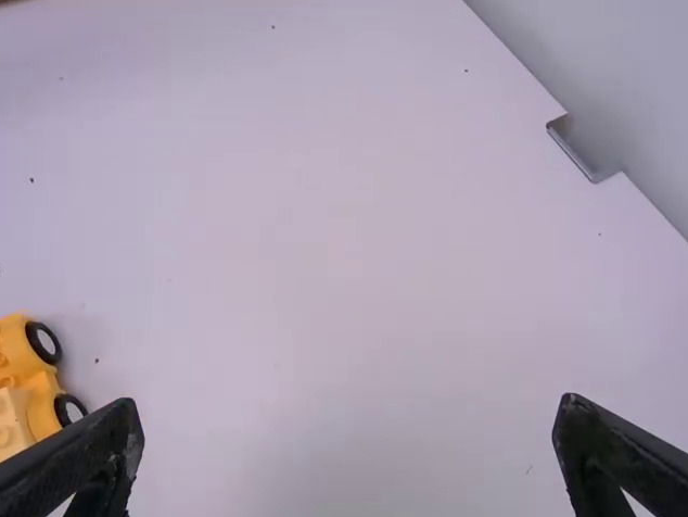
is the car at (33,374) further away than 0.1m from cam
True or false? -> true
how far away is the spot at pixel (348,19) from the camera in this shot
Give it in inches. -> Somewhere near 15.2in.
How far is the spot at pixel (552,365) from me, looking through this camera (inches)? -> Looks like 10.7in.
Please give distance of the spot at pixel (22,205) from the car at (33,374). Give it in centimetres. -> 12.8cm or so.
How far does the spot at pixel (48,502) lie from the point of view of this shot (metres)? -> 0.067m.
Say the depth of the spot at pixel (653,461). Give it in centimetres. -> About 6.4cm from the camera.
